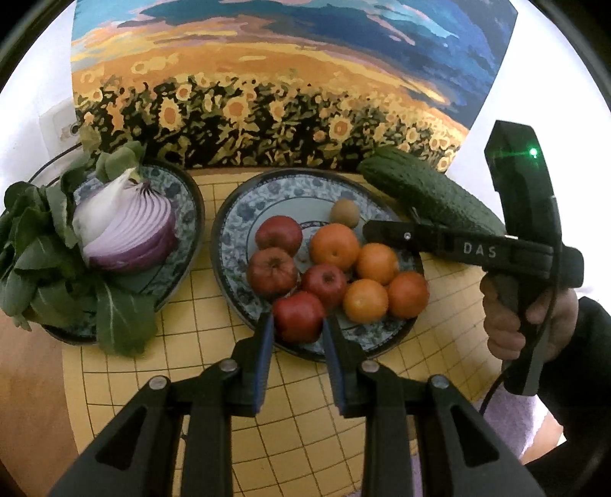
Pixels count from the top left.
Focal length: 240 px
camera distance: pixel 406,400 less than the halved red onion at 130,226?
Yep
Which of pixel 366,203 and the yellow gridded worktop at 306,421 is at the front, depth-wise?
The yellow gridded worktop at 306,421
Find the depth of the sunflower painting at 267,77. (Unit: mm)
159 mm
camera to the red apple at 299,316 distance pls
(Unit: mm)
121 mm
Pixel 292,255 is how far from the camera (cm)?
16 cm
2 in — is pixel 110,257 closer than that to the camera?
Nope
